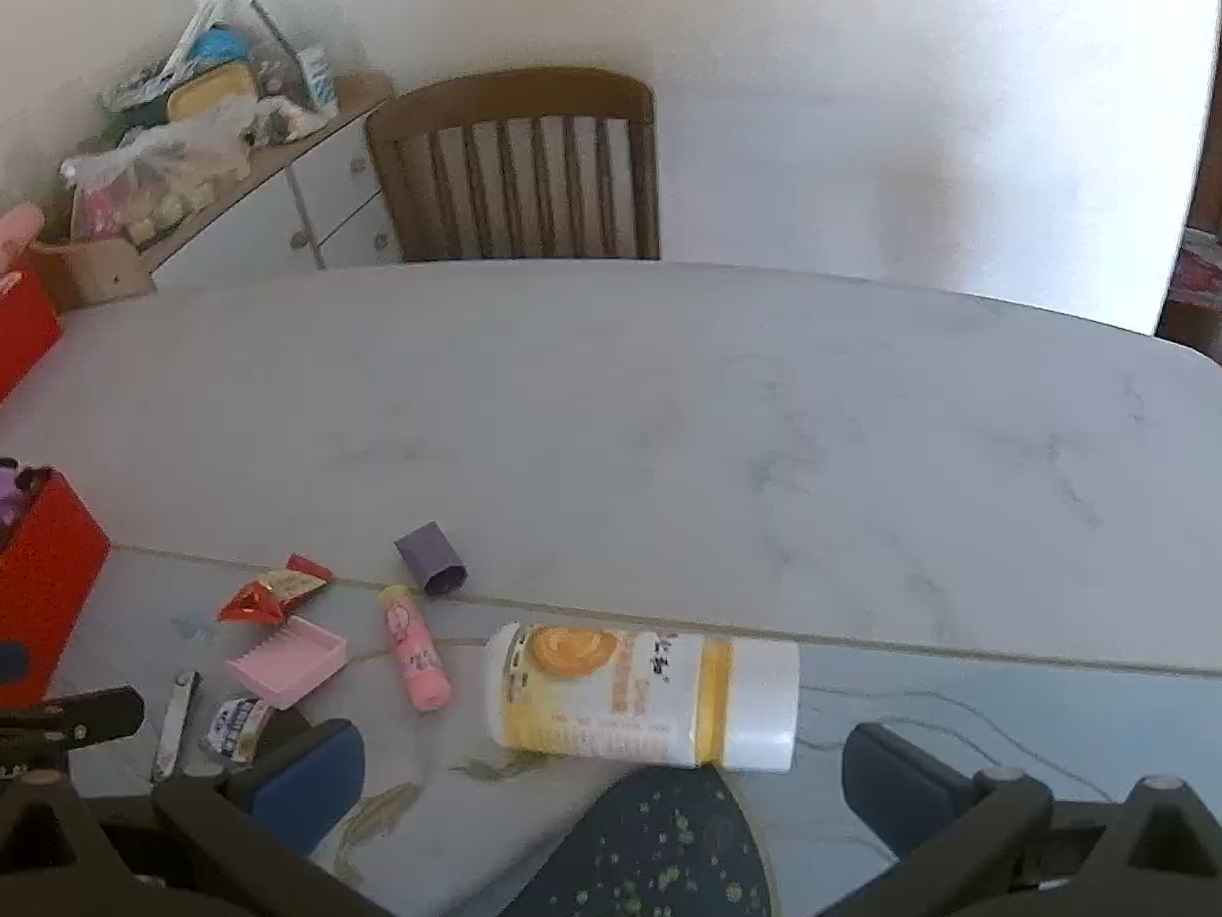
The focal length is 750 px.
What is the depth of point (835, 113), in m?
0.910
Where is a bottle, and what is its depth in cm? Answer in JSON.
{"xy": [580, 692], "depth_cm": 23.7}
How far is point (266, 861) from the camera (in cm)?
6.6
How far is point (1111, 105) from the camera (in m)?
0.750
